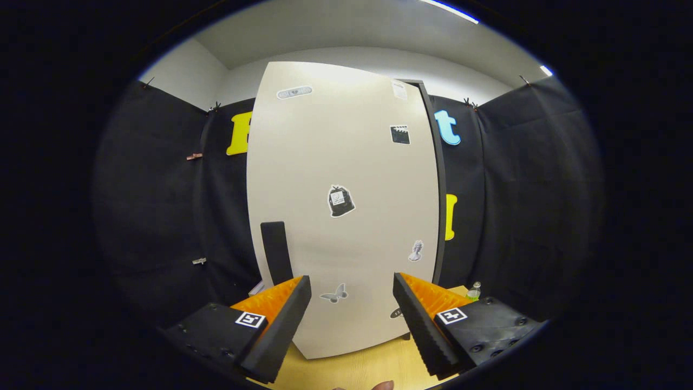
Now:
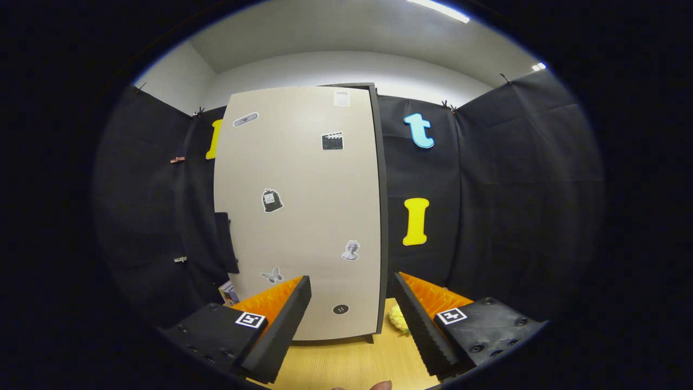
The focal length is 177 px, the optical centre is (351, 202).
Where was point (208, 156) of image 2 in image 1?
[229, 152]
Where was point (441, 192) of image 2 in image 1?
[467, 189]
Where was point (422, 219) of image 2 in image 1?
[451, 215]
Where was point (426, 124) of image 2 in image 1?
[452, 121]
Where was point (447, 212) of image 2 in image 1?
[472, 208]
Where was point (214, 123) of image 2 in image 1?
[234, 118]
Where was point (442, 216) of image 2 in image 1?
[467, 212]
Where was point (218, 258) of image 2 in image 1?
[242, 258]
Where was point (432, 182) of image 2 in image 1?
[459, 179]
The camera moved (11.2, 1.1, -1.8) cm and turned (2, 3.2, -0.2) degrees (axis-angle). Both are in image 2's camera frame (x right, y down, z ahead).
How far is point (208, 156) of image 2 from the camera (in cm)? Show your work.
Match in image 1: (229, 152)
Lens distortion: too large to triangulate
Estimated depth ≈ 74.5 cm
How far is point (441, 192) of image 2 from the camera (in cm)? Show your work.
Match in image 1: (467, 189)
Lens distortion: too large to triangulate
Estimated depth ≈ 94.5 cm
